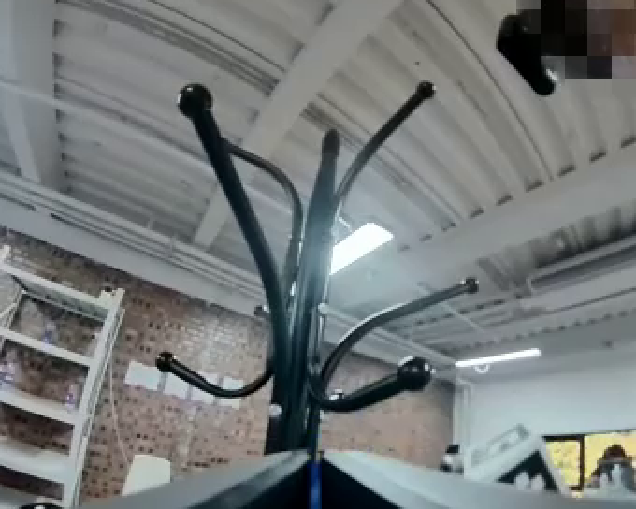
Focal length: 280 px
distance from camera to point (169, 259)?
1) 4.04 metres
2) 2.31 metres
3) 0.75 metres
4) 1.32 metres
2) 2.31 metres

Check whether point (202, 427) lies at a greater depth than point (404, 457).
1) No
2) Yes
1) No

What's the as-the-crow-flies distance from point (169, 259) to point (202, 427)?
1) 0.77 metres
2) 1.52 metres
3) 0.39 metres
2) 1.52 metres

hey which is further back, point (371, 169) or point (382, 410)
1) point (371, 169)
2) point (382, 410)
2) point (382, 410)

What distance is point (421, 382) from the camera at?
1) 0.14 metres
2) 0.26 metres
1) 0.14 metres

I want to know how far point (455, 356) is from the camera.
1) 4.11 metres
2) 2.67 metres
1) 4.11 metres

